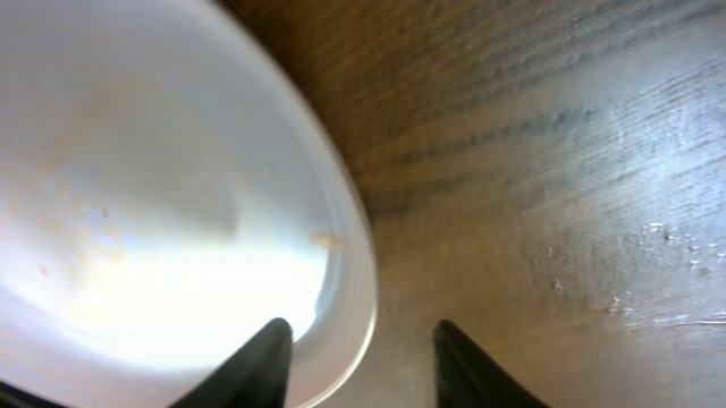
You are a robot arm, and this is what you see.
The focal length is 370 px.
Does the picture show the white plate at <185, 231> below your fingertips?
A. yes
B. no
B
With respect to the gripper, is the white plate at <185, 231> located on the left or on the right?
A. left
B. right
A
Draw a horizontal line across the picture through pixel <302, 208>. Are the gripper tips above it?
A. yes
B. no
B
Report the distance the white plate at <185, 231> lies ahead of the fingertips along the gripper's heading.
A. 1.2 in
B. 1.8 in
A
